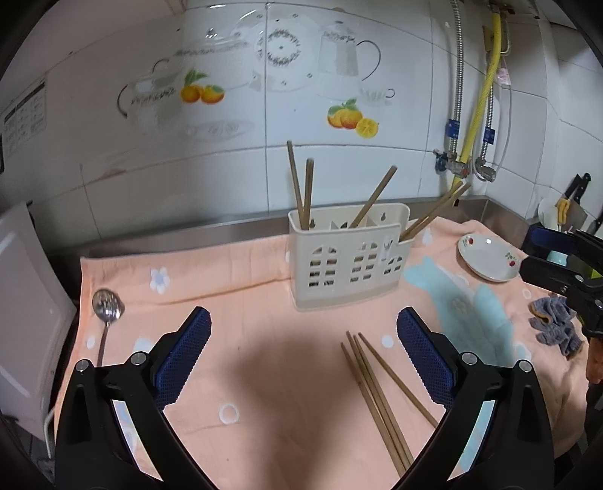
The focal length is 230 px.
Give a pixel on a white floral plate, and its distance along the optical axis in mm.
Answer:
[488, 256], 451 mm

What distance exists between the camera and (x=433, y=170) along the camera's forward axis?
44.9 centimetres

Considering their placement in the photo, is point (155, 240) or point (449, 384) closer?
point (449, 384)

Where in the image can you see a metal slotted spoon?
[106,313]

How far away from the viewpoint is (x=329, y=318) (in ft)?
1.12

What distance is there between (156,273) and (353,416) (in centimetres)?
36.6

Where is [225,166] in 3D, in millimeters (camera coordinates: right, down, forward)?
(-120, -120, 329)

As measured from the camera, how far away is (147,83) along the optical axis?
21.6 cm

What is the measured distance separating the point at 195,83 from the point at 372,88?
284mm

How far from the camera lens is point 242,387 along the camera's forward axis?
238 millimetres

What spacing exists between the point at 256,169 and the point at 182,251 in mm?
179

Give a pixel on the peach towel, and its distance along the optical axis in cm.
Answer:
[245,287], 38.2 cm

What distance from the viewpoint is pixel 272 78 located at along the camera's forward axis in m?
0.28

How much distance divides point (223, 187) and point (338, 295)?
0.25m

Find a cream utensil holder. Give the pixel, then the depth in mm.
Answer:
(349, 258), 312 mm

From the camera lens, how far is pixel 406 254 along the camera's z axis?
0.35 meters

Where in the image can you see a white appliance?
(26, 298)

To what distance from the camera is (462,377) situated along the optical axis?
0.187ft

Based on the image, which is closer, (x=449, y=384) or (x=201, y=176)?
(x=449, y=384)

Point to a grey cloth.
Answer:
(556, 324)

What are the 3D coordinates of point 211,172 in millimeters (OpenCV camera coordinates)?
(-142, -110, 328)

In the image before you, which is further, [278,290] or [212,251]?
[278,290]

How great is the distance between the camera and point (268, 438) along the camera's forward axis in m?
0.18
